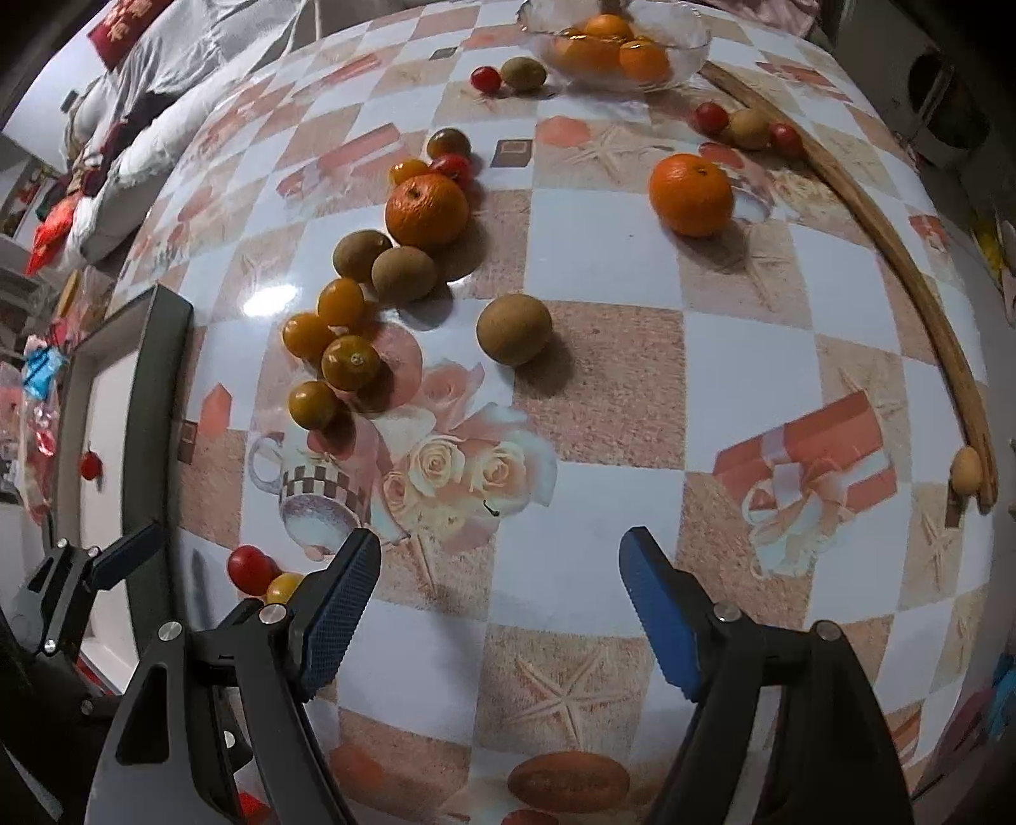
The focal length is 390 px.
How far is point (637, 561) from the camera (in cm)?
10.1
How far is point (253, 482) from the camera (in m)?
0.164
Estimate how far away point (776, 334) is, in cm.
12.9
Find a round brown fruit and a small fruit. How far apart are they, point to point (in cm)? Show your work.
Round brown fruit: pixel (315, 405), depth ≈ 14.4 cm
Small fruit: pixel (513, 327), depth ≈ 12.8 cm
Gap in the image plane ≈ 8.2 cm
Depth gap = 14.4 - 12.8 = 1.6 cm
Distance = √(gap in the image plane² + depth gap²) = √(8.2² + 1.6²) = 8.4 cm
